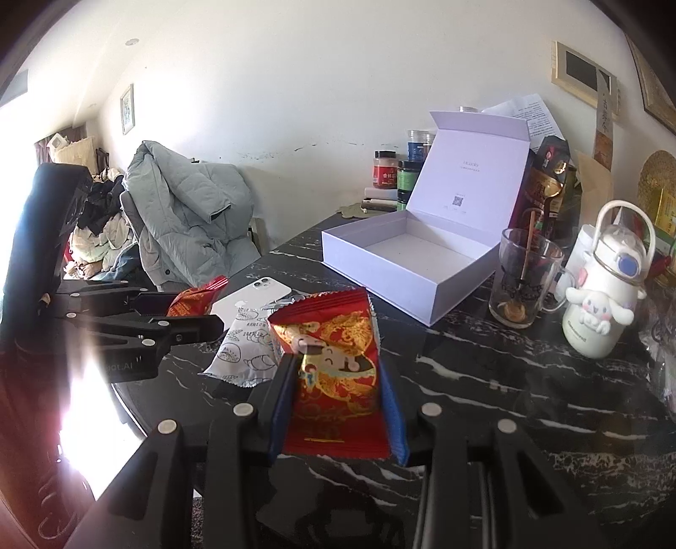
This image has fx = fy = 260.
Q1. Can you see whether pixel (437,82) or pixel (181,146) is farther from the camera?
A1. Pixel (181,146)

Q2. Is pixel (312,131) more remote from the camera than pixel (346,234)? True or false?
A2. True

Q3. Depth check: which is nearer the camera, pixel (542,241) or pixel (294,368)?
A3. Pixel (294,368)

